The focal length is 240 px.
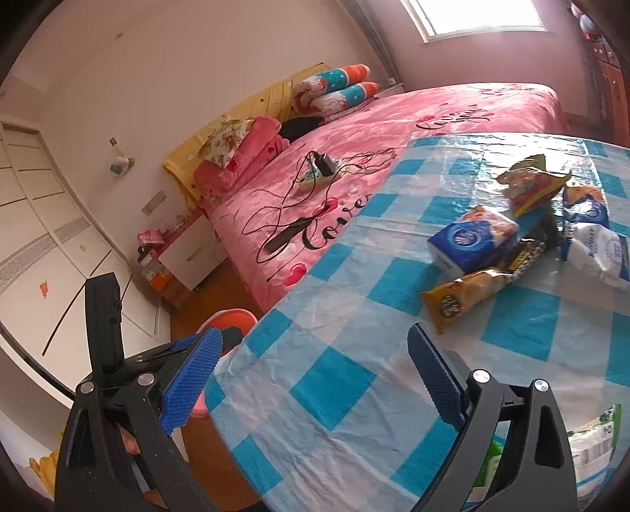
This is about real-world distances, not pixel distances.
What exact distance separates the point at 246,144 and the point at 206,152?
327mm

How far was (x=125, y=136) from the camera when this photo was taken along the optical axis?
4.566 feet

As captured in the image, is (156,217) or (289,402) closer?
(289,402)

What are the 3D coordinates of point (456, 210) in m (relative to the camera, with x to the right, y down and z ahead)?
(0.160, -0.058, 0.242)

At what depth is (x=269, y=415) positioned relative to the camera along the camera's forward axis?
0.18 m

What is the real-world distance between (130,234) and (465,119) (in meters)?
2.47

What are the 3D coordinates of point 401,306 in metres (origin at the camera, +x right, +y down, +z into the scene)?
(0.072, 0.039, 0.199)

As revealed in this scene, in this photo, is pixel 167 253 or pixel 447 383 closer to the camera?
pixel 447 383

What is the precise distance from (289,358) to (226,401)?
88mm

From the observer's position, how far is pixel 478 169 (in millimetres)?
269

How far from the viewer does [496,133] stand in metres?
0.31

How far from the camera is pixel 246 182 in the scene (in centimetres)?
154.8

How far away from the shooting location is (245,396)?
20.5 centimetres

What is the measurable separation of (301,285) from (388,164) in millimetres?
532

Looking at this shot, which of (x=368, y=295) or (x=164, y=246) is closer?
(x=368, y=295)

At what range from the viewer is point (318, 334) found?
222mm

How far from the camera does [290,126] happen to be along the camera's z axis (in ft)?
5.83
